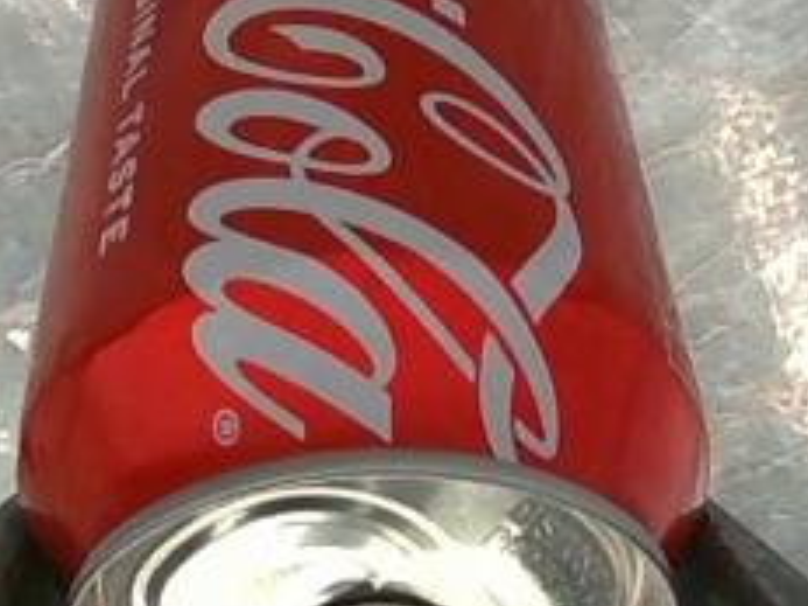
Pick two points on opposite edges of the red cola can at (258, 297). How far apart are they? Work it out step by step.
Actual span ≈ 6.2 cm
Edge pixels: (35, 355), (645, 199)
Span in pixels = √((645 − 35)² + (355 − 199)²) = 630 px
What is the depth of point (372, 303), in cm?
11.4
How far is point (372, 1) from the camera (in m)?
0.14
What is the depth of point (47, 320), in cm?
13.1
